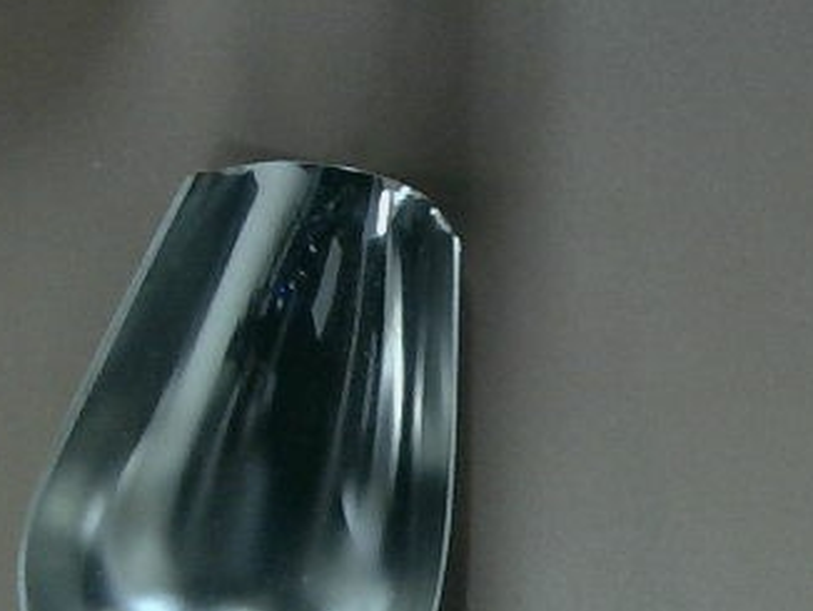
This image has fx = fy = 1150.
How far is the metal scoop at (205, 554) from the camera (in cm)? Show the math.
Real size ≈ 9.8 cm
Edges: (29, 525), (442, 594)
Size in the image = √((442 − 29)² + (594 − 525)²) = 419 px
Distance from the camera = focal length × real size / size in the image = 1150 × 9.8 / 419 = 26.9 cm
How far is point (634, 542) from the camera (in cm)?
30.3
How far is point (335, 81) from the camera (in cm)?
30.0
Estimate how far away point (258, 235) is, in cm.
27.5
